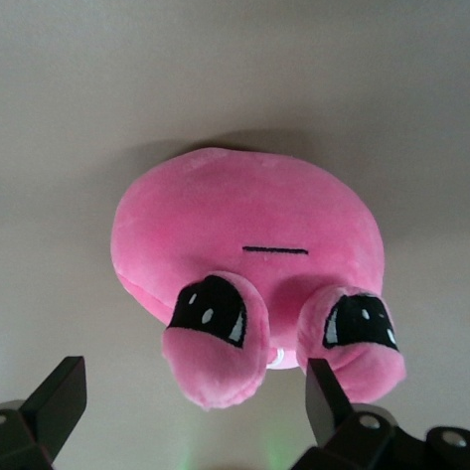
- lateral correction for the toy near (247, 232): right
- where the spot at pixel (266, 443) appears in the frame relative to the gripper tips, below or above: below
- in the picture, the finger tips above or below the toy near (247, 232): below
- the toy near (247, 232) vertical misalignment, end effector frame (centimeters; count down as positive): -6.0
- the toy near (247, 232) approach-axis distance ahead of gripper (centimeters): 4.7
